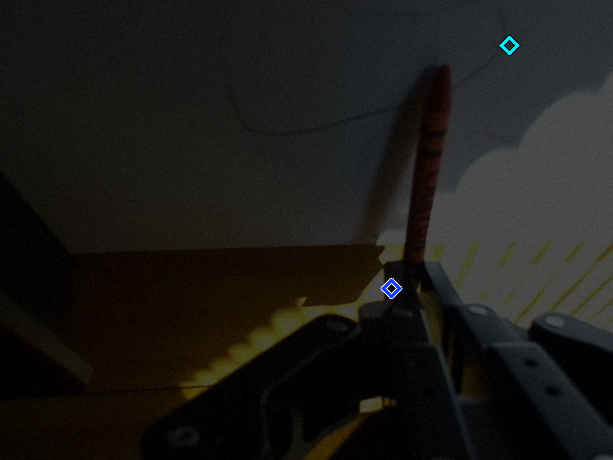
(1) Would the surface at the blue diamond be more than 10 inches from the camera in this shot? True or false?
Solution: false
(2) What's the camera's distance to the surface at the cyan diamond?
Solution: approx. 4.4 inches
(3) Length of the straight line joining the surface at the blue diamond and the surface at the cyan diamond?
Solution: approx. 3.0 inches
